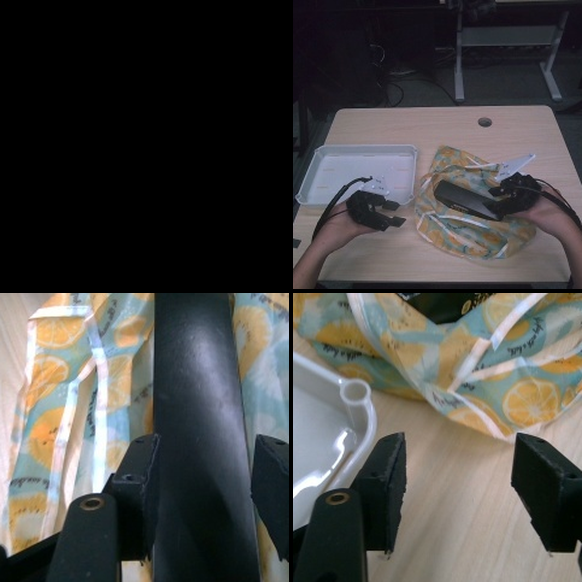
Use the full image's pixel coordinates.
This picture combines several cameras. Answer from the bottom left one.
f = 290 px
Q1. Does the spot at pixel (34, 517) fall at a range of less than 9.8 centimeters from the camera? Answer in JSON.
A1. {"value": false}

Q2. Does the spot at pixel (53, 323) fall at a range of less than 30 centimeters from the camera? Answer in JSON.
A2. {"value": true}

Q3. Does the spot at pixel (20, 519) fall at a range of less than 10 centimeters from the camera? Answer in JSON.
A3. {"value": false}

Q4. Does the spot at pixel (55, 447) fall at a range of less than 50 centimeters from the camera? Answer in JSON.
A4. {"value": true}

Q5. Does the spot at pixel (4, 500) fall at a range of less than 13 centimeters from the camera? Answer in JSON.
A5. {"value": false}

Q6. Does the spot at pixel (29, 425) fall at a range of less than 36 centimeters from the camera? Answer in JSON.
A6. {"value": true}

